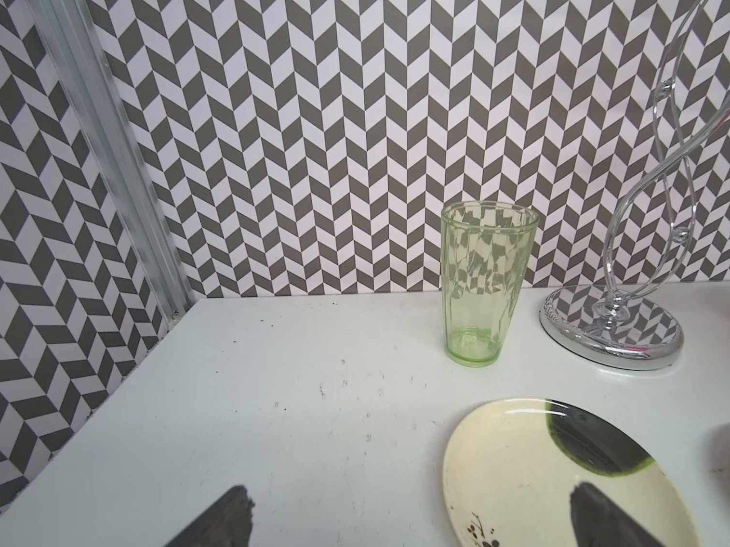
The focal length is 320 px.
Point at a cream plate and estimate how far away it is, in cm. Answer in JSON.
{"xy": [519, 480], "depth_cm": 23.4}
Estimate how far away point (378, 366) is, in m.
0.344
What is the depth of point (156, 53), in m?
0.347
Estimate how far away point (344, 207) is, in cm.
43.9
